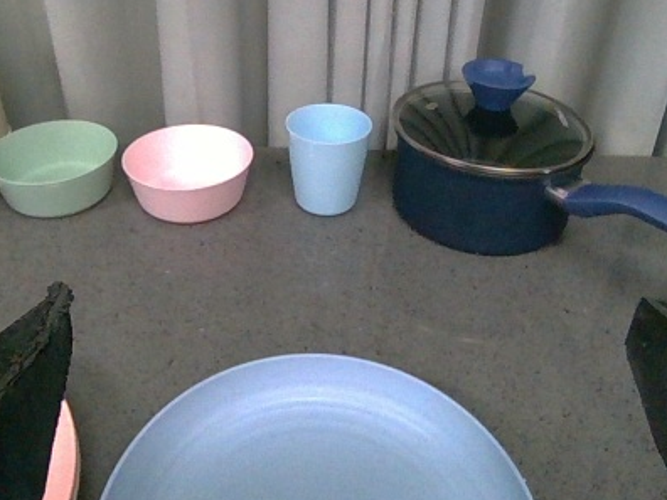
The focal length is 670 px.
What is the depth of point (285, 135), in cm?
70.5
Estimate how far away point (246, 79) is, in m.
0.700
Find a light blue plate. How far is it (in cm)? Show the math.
Position in the image: (317, 472)
Edges: (120, 457), (509, 457)
Apparent span = 509 - 120 = 389 px
Actual span ≈ 21.2 cm
Depth = focal length × actual span / apparent span = 670 × 21.2 / 389 = 36.5 cm
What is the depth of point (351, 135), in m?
0.613
